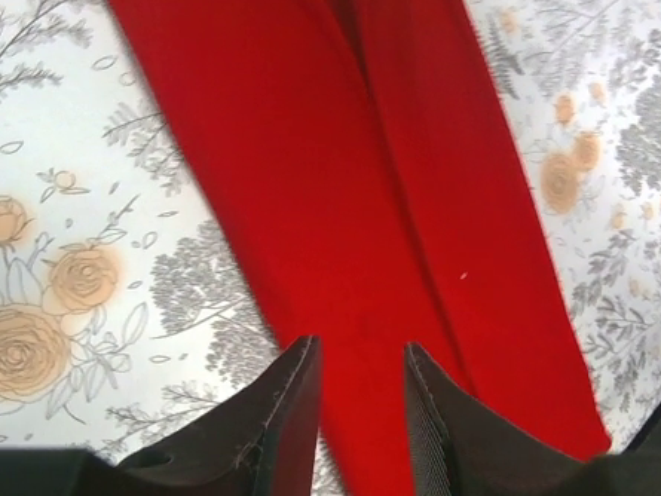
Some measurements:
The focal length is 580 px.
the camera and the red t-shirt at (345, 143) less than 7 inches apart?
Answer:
No.
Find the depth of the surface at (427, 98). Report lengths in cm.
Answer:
~35.7 centimeters.
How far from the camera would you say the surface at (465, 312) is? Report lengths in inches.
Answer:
~14.8 inches.
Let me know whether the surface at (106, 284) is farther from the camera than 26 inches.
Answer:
No.
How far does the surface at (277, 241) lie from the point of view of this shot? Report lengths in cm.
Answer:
~30.9 centimeters.
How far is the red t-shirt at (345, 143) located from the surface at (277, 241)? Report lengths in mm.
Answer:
~69 millimeters.
